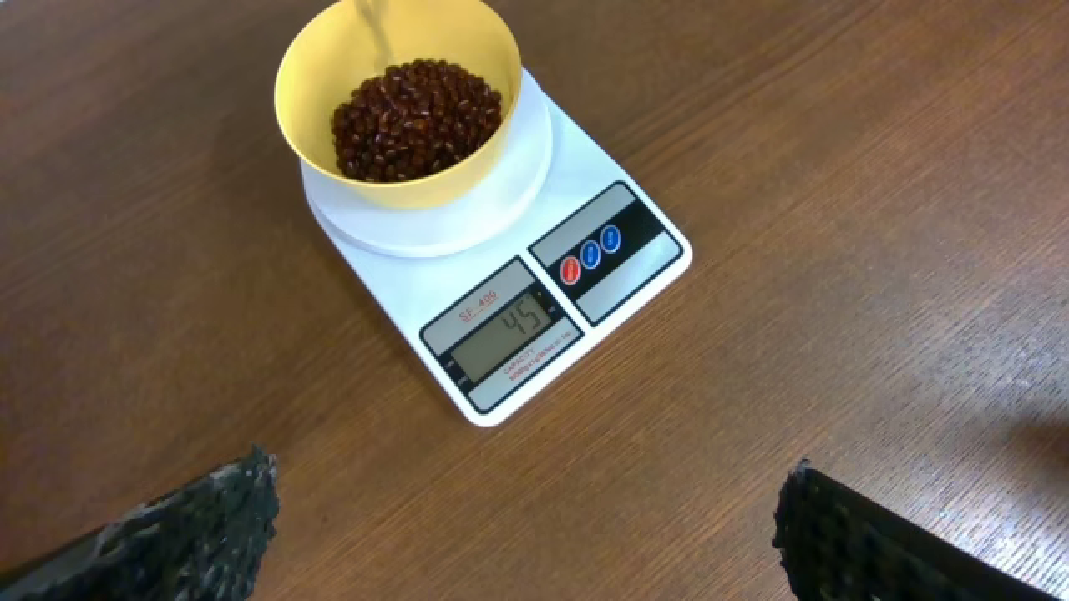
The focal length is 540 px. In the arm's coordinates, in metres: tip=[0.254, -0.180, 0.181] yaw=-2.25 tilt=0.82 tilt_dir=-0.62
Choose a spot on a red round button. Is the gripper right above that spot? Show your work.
Red round button: pixel (570, 266)
Where the gripper would land: (556, 502)
Gap right in the picture: about 0.008 m
Gap up in the picture: about 0.119 m
Picture right, in the arm's axes = (cos(yaw), sin(yaw)) = (cos(-2.25), sin(-2.25)) = (-0.628, -0.778)
Picture up, in the arm's axes = (-sin(yaw), cos(yaw)) = (0.778, -0.628)
Move = gap right * picture right + gap up * picture up = 0.008 * (-0.628, -0.778) + 0.119 * (0.778, -0.628) = (0.088, -0.081) m
New position = tip + move = (0.254, -0.180) + (0.088, -0.081) = (0.342, -0.261) m
Distance to move = sqrt(0.088^2 + (-0.081)^2) = 0.120 m
Lined up (within 0.02 m)? 0.120 >= 0.02, so no
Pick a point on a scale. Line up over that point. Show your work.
Scale: pixel (506, 274)
Where the gripper would land: (556, 502)
Gap right in the picture: about -0.025 m
Gap up in the picture: about 0.114 m
Picture right, in the arm's axes = (cos(yaw), sin(yaw)) = (cos(-2.25), sin(-2.25)) = (-0.628, -0.778)
Picture up, in the arm's axes = (-sin(yaw), cos(yaw)) = (0.778, -0.628)
Move = gap right * picture right + gap up * picture up = -0.025 * (-0.628, -0.778) + 0.114 * (0.778, -0.628) = (0.104, -0.052) m
New position = tip + move = (0.254, -0.180) + (0.104, -0.052) = (0.358, -0.232) m
Distance to move = sqrt(0.104^2 + (-0.052)^2) = 0.116 m
Lined up already (within 0.02 m)? 0.116 >= 0.02, so no
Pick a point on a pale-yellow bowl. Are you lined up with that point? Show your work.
Pale-yellow bowl: pixel (391, 32)
Where the gripper would land: (556, 502)
Gap right in the picture: about -0.088 m
Gap up in the picture: about 0.239 m
Picture right, in the arm's axes = (cos(yaw), sin(yaw)) = (cos(-2.25), sin(-2.25)) = (-0.628, -0.778)
Picture up, in the arm's axes = (-sin(yaw), cos(yaw)) = (0.778, -0.628)
Move = gap right * picture right + gap up * picture up = -0.088 * (-0.628, -0.778) + 0.239 * (0.778, -0.628) = (0.241, -0.082) m
New position = tip + move = (0.254, -0.180) + (0.241, -0.082) = (0.495, -0.262) m
Distance to move = sqrt(0.241^2 + (-0.082)^2) = 0.255 m
Lined up (within 0.02 m)? 0.255 >= 0.02, so no
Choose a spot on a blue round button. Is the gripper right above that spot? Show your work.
Blue round button: pixel (610, 232)
Where the gripper would land: (556, 502)
Gap right in the picture: about 0.030 m
Gap up in the picture: about 0.139 m
Picture right, in the arm's axes = (cos(yaw), sin(yaw)) = (cos(-2.25), sin(-2.25)) = (-0.628, -0.778)
Picture up, in the arm's axes = (-sin(yaw), cos(yaw)) = (0.778, -0.628)
Move = gap right * picture right + gap up * picture up = 0.030 * (-0.628, -0.778) + 0.139 * (0.778, -0.628) = (0.089, -0.111) m
New position = tip + move = (0.254, -0.180) + (0.089, -0.111) = (0.343, -0.291) m
Distance to move = sqrt(0.089^2 + (-0.111)^2) = 0.142 m
Lined up (within 0.02 m)? 0.142 >= 0.02, so no
